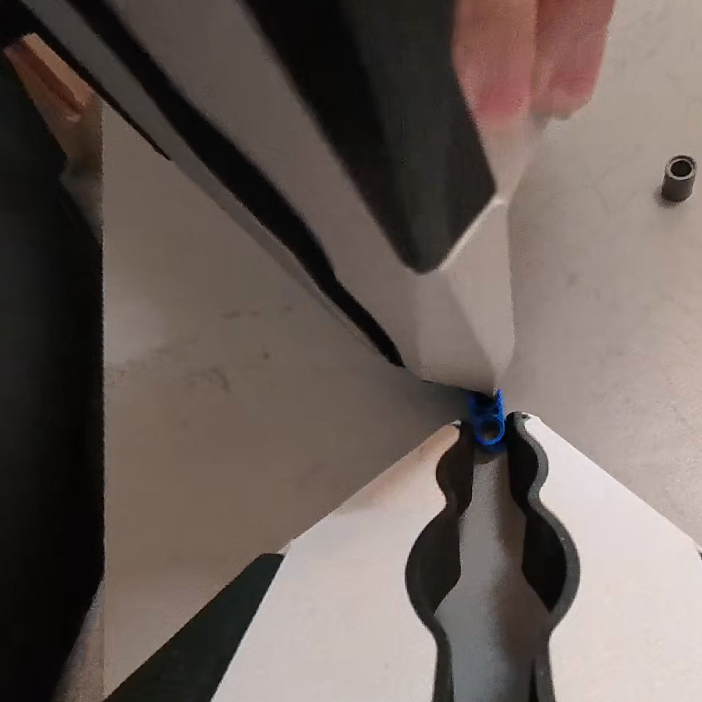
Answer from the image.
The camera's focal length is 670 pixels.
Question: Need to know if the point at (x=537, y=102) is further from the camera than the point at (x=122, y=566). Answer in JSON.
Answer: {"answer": false}

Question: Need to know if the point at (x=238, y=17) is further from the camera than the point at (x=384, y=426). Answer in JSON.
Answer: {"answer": false}

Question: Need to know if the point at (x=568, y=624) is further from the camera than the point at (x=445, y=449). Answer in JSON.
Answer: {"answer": false}

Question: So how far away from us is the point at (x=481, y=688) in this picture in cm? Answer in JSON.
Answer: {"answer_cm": 12.6}

